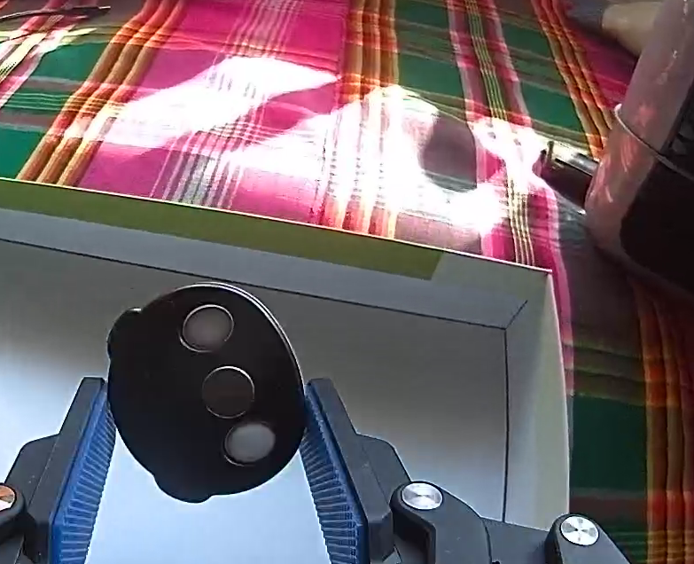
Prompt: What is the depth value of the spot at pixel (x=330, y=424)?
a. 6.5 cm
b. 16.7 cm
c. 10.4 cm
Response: c. 10.4 cm

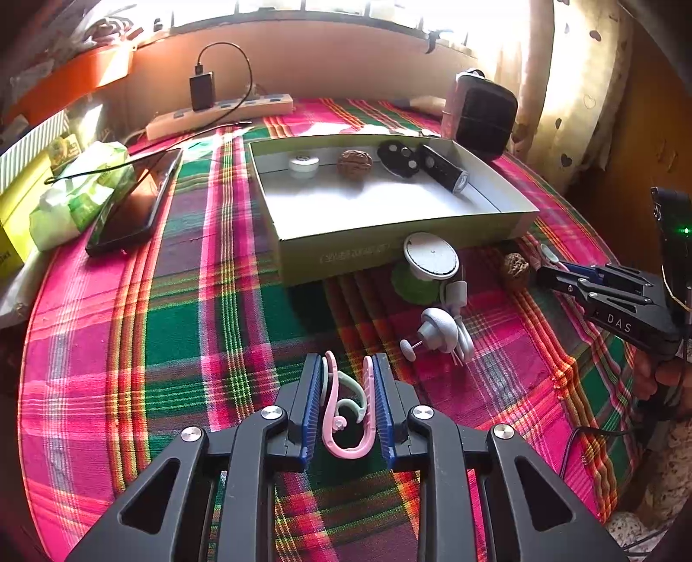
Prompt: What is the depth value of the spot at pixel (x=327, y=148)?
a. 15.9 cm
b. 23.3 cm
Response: b. 23.3 cm

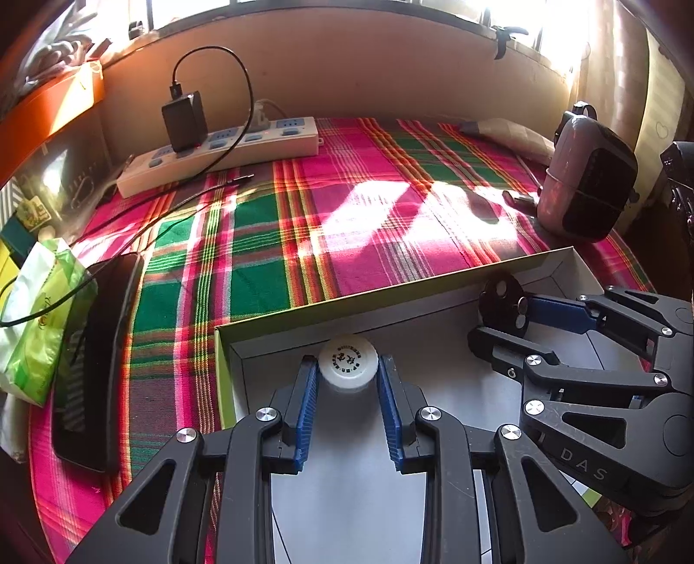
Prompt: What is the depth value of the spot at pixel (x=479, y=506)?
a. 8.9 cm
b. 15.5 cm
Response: a. 8.9 cm

